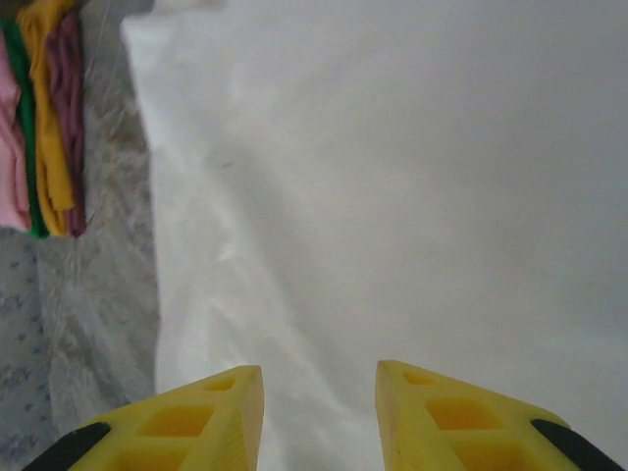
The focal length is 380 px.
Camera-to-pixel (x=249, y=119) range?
20.9 centimeters
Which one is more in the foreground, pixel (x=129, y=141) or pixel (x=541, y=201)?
pixel (x=541, y=201)
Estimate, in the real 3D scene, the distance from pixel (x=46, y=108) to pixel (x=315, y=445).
36.7 centimeters
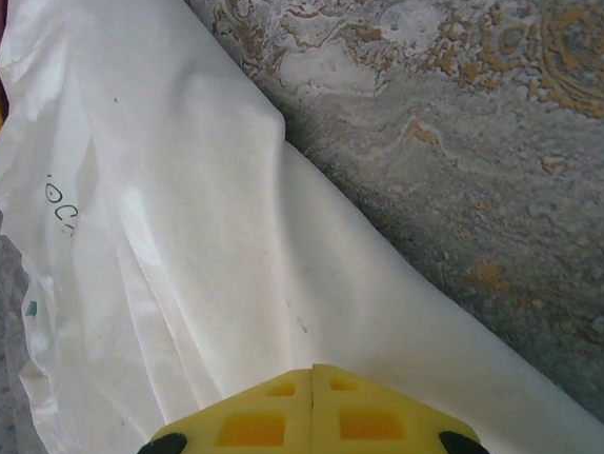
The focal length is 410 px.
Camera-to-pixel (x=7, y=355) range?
54.8 centimeters
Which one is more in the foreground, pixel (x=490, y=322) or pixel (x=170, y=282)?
pixel (x=490, y=322)
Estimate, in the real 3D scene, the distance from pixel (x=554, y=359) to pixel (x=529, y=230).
2.9 centimeters
